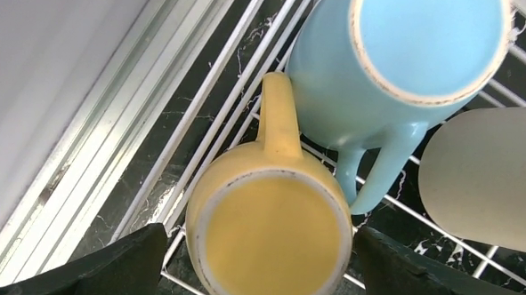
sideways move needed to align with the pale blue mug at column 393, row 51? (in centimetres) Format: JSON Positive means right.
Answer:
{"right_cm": 4.5}
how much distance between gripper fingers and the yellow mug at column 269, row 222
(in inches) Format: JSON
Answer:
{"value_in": 1.2}
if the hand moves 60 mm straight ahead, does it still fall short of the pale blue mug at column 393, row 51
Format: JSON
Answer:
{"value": false}
